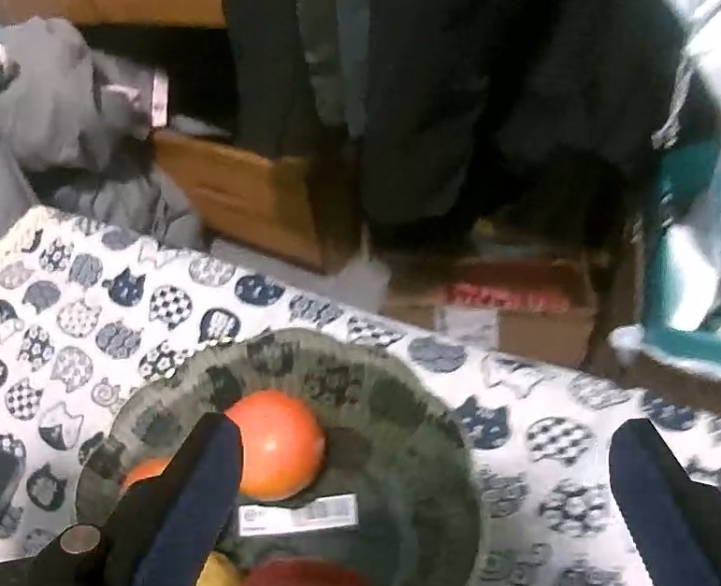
<question>Find the depth of the surface at 87,39.
[1] 169.9 cm
[2] 43.3 cm
[3] 85.8 cm
[4] 336.4 cm</question>
<answer>3</answer>
<question>Could you estimate how far the surface at 335,130 is from the camera?
[1] 61.0 cm
[2] 41.7 cm
[3] 89.1 cm
[4] 28.5 cm</question>
<answer>1</answer>
<question>what is the distance from camera to the surface at 246,125 minus the distance to the surface at 49,408
[1] 23.3 cm
[2] 36.2 cm
[3] 15.0 cm</question>
<answer>1</answer>
<question>Report the point-to-point distance between the surface at 49,408 and the surface at 335,130.
[1] 58.2 cm
[2] 84.3 cm
[3] 40.2 cm</question>
<answer>3</answer>
<question>Which is closer to the camera if you compare the surface at 38,416 and the surface at 448,552?
[1] the surface at 38,416
[2] the surface at 448,552</question>
<answer>2</answer>
<question>Compute the depth of the surface at 548,435 in camera coordinates.
[1] 105.4 cm
[2] 59.5 cm
[3] 33.6 cm
[4] 19.0 cm</question>
<answer>3</answer>
<question>How far does the surface at 448,552 sit from the surface at 38,416?
[1] 32.9 cm
[2] 20.2 cm</question>
<answer>1</answer>
